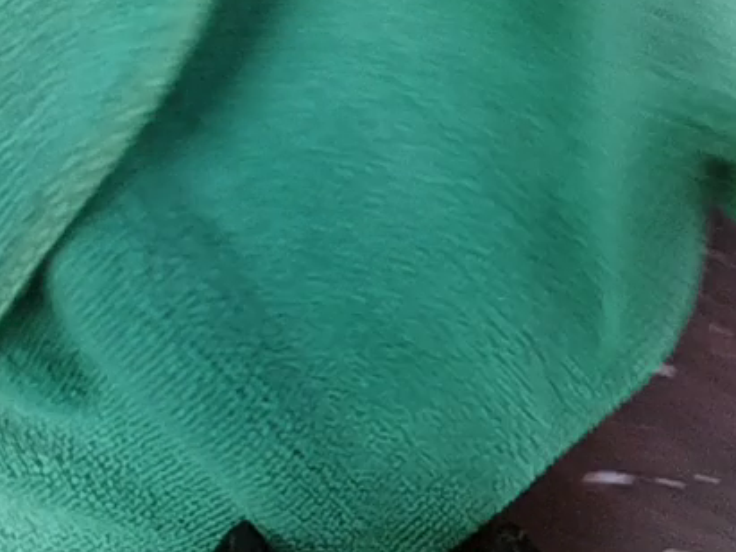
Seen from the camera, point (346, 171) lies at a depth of 9 cm.
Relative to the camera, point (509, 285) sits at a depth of 9 cm.
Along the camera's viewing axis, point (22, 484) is 9 cm out.
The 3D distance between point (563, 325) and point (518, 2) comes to 5 cm.
